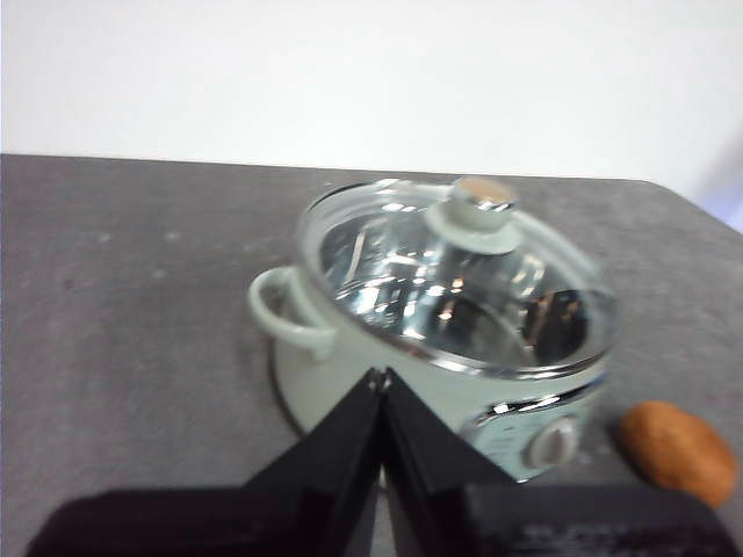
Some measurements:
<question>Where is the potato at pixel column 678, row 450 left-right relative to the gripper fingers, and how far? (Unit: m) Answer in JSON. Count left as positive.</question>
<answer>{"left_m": -0.230}</answer>
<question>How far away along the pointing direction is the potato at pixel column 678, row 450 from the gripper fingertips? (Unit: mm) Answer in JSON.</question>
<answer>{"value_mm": 222}</answer>
